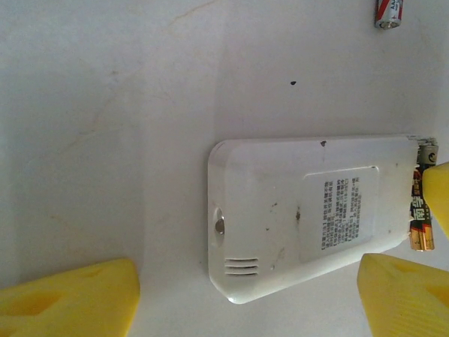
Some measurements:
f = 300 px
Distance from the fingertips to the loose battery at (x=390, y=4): 4.9 inches.
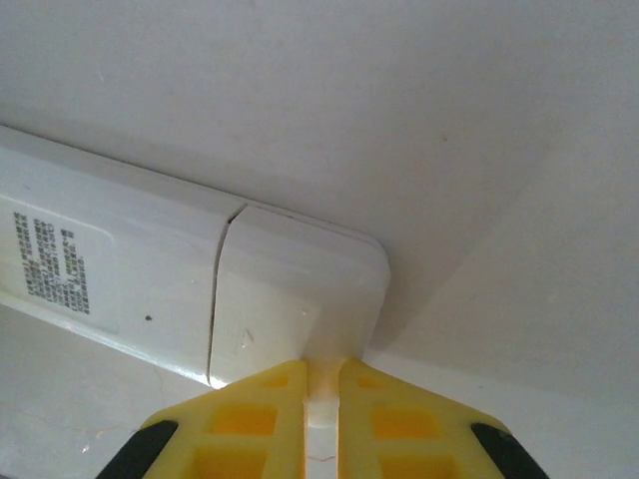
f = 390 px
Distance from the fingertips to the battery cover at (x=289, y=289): 1.0 inches.
